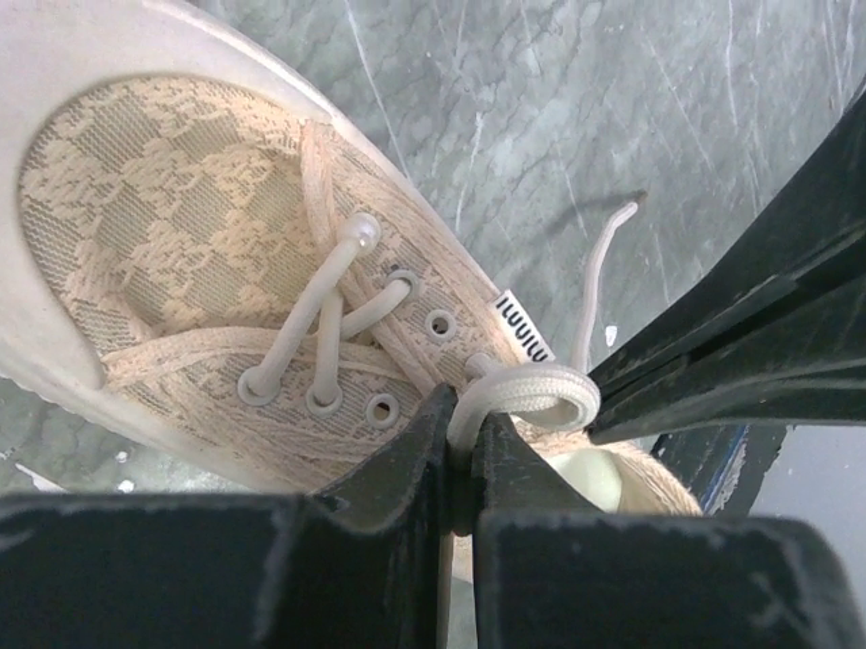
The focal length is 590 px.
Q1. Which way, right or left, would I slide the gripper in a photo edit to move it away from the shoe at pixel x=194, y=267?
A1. Right.

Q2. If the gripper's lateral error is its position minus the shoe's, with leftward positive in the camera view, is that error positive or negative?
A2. Negative.

